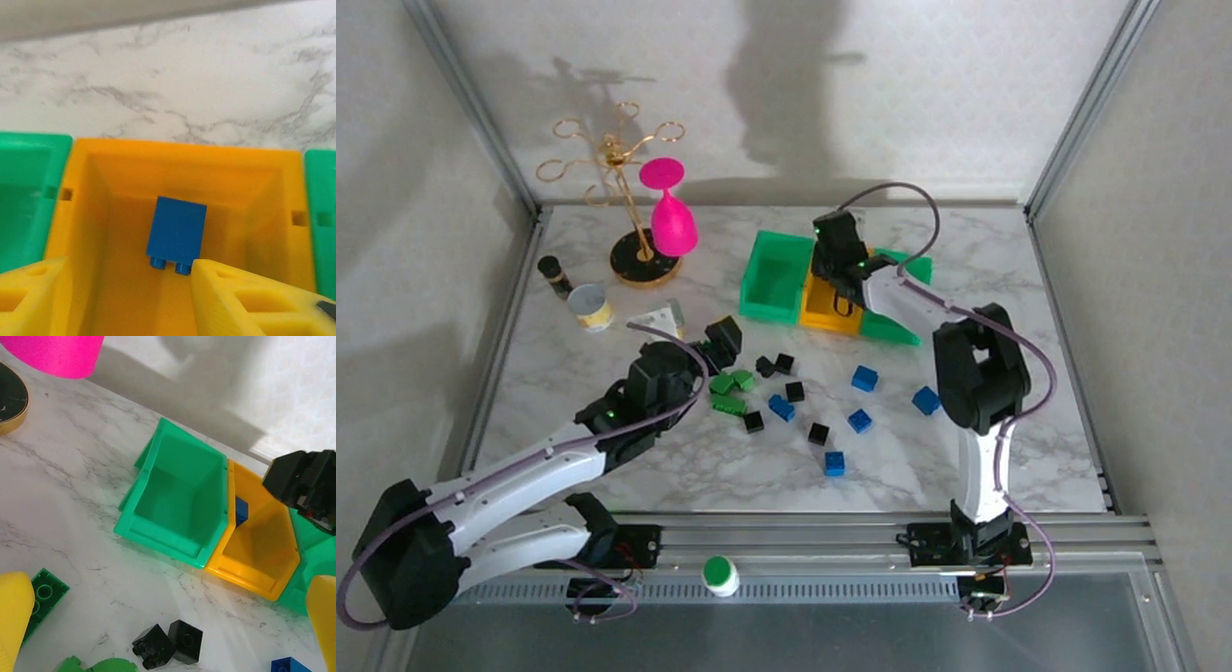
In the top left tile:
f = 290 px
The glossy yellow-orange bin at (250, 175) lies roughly 0.093 metres from the fingertips.
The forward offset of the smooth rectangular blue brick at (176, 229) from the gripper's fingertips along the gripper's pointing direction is 0.076 metres.
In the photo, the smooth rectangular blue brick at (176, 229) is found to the right of the gripper.
